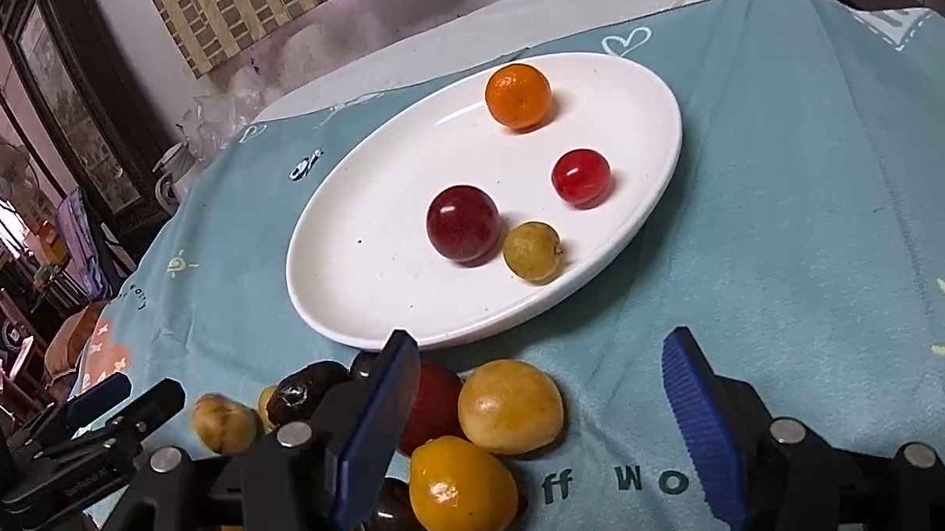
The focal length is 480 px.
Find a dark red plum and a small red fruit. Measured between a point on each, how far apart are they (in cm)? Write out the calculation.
Dark red plum: pixel (462, 224), depth ≈ 24.0 cm
Small red fruit: pixel (582, 175), depth ≈ 24.6 cm
Offset across the image ≈ 6.5 cm
Depth offset = 24.6 - 24.0 = 0.6 cm
Distance = sqrt(offset across the image^2 + depth offset^2) = sqrt(6.5^2 + 0.6^2) = 6.5 cm
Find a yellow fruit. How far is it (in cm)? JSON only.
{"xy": [511, 406], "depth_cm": 16.0}
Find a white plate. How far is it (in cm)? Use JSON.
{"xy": [362, 266], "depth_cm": 29.1}
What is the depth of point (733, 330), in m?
0.17
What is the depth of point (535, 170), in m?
0.30
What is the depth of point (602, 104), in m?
0.32
